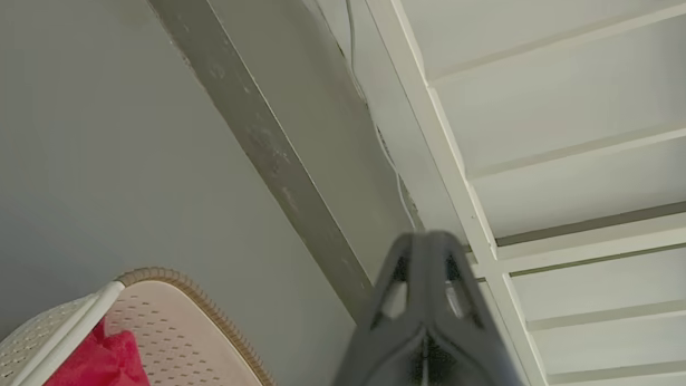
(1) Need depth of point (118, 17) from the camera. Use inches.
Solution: 26.9 inches
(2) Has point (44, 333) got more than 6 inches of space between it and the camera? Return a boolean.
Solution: True
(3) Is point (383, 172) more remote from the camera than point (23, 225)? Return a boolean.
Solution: True
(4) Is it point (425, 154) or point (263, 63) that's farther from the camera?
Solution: Point (425, 154)
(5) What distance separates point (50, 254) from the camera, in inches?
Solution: 21.1 inches
